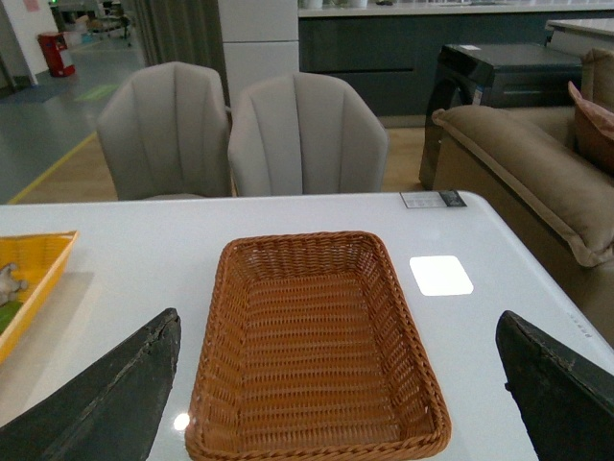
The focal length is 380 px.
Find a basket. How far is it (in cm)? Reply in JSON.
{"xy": [314, 372], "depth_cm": 46.4}
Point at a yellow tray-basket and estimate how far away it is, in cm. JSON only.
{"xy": [39, 254], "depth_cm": 63.7}
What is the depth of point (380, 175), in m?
1.05
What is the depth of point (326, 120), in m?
1.05
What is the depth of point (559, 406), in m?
0.08
